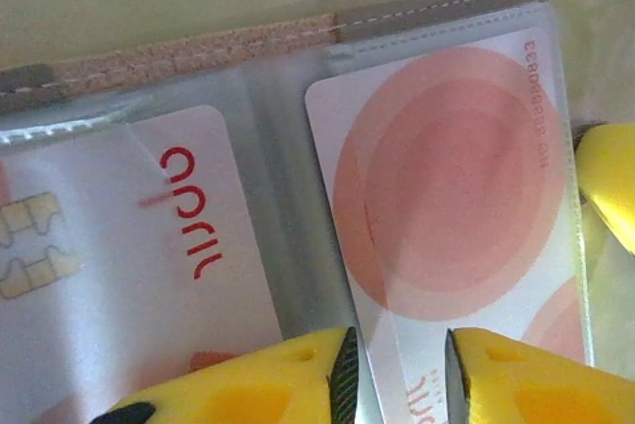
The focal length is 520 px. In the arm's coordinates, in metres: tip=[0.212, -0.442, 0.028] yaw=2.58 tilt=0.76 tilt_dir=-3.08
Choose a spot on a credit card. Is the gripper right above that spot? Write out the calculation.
Credit card: pixel (454, 185)
Spot straight below the gripper: (389, 315)
Gap right in the image ≈ 0.014 m
Gap up in the image ≈ 0.024 m
Image right, in the arm's axes = (cos(yaw), sin(yaw)) = (cos(2.58), sin(2.58)) = (-0.846, 0.533)
Image up, in the arm's axes = (-sin(yaw), cos(yaw)) = (-0.533, -0.846)
Move = gap right · image right + gap up · image up = 0.014 · (-0.846, 0.533) + 0.024 · (-0.533, -0.846) = (-0.025, -0.013) m
Target = tip + move = (0.212, -0.442) + (-0.025, -0.013) = (0.187, -0.455) m
Length of the move = √((-0.025)² + (-0.013)²) = 0.028 m
Lined up (within 0.02 m)? 0.028 ≥ 0.02, so no
